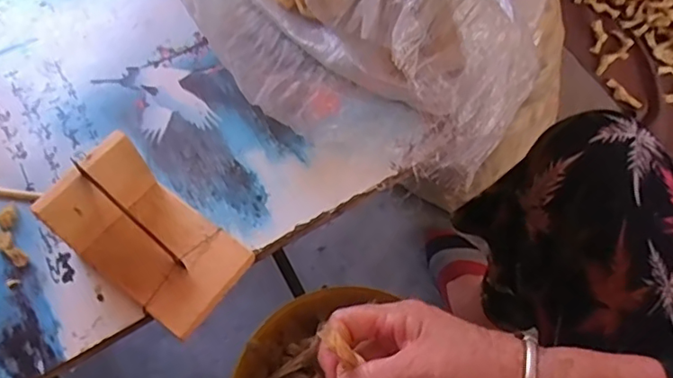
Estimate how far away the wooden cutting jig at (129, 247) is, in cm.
36.7
